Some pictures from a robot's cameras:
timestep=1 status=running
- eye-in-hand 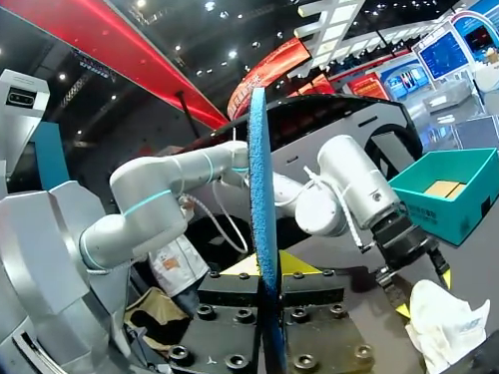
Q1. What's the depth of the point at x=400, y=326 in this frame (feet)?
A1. 0.9

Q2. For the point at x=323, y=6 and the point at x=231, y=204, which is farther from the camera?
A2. point at x=323, y=6

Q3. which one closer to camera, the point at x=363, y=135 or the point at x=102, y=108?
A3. point at x=363, y=135

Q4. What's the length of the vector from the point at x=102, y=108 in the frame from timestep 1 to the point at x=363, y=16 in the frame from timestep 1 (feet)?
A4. 31.4

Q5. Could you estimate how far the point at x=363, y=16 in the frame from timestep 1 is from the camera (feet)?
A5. 16.5

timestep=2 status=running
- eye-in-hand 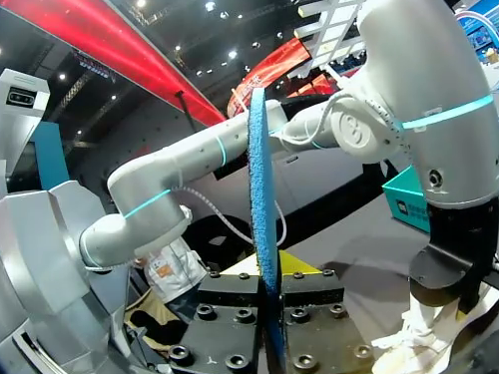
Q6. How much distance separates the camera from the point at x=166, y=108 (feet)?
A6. 20.6

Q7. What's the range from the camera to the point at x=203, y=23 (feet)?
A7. 14.0

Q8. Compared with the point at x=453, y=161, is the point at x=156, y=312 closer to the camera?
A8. nope

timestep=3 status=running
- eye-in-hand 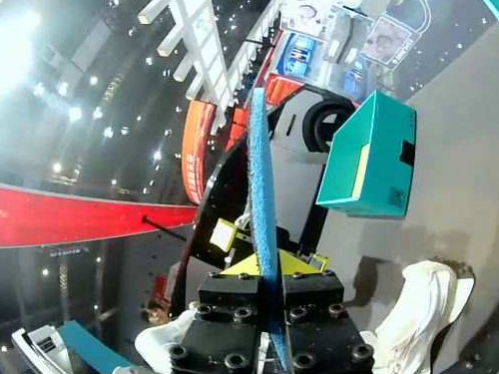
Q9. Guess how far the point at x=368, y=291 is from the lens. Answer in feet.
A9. 1.4

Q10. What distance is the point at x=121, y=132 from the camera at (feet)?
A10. 16.8

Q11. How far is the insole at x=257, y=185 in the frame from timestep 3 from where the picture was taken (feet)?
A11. 0.3

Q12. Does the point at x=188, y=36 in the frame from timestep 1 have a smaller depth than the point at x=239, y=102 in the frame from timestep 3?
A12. yep

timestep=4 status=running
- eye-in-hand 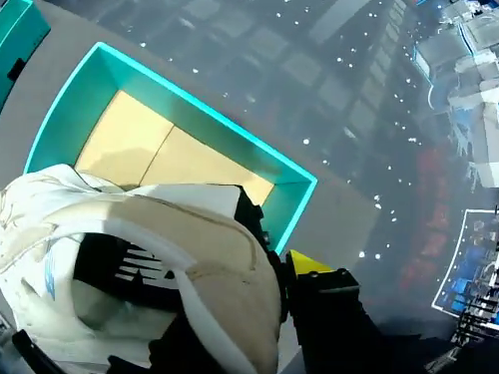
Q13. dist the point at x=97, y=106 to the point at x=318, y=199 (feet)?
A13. 1.5

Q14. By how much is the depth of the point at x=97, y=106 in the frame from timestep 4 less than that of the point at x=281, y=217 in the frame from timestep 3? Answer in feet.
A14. 7.9

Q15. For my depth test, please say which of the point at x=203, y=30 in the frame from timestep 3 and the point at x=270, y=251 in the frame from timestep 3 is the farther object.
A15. point at x=203, y=30 in the frame from timestep 3

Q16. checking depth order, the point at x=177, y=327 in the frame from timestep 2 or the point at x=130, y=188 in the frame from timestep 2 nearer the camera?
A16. point at x=130, y=188 in the frame from timestep 2

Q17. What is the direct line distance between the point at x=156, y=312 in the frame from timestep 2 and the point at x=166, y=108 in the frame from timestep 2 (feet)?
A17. 20.5

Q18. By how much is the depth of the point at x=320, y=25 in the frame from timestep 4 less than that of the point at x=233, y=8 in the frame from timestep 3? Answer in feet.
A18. 18.0

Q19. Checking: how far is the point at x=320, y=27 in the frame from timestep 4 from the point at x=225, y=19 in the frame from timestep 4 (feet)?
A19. 0.8

